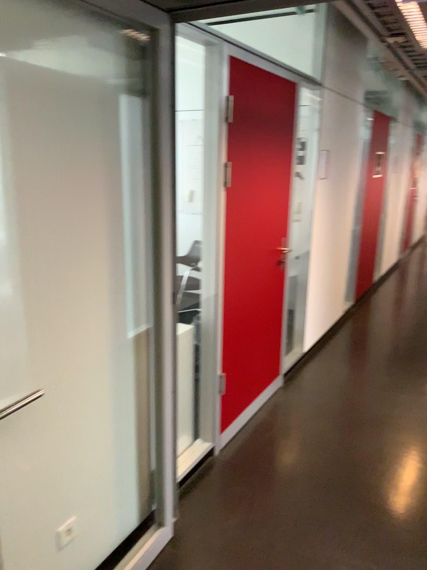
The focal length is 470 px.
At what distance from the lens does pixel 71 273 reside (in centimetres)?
155

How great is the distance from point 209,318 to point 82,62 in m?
1.38

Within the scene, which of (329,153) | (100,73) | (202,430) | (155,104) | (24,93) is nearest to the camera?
(24,93)

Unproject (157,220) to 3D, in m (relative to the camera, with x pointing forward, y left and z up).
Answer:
(1.89, 0.22, 0.23)

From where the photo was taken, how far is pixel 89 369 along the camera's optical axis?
66.6 inches

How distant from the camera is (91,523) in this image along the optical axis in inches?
71.9

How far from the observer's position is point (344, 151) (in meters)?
4.48

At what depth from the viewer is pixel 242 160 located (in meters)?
2.50

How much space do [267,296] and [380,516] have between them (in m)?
1.48

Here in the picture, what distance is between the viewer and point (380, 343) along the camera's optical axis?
14.2 feet

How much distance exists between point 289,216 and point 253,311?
0.96m

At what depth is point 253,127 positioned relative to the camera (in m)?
2.54

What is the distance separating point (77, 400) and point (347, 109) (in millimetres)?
3880

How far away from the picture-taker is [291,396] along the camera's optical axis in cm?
337

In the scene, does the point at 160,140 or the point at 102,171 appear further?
the point at 160,140

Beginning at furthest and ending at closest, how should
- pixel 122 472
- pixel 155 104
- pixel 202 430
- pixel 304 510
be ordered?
pixel 202 430 > pixel 304 510 > pixel 122 472 > pixel 155 104

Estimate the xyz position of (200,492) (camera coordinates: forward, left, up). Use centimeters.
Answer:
(238, 6, -107)

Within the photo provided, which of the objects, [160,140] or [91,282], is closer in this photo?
[91,282]

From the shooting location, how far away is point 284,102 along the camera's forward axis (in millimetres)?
2963

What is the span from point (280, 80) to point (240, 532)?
240cm

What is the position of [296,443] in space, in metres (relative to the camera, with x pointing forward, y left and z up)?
(2.82, -0.49, -0.98)

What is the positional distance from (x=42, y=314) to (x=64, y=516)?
2.48ft

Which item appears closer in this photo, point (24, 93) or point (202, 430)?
point (24, 93)
